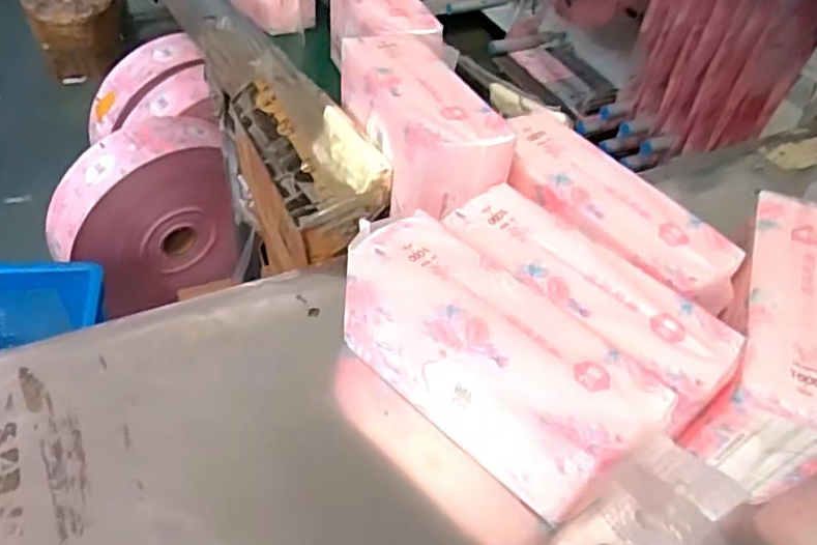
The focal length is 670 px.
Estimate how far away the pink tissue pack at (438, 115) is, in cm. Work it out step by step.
Edge pixels: (404, 36), (404, 215)
Real size: about 18.7 cm
Size in pixels = 215 - 36 = 179 px
Distance = focal length * real size / size in pixels = 670 * 18.7 / 179 = 70.0 cm
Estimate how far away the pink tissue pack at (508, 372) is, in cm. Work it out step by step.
Edge pixels: (358, 239), (614, 460)
Real size: about 28.3 cm
Size in pixels = sqrt((614 - 358)^2 + (460 - 239)^2) = 338 px
Distance = focal length * real size / size in pixels = 670 * 28.3 / 338 = 56.1 cm
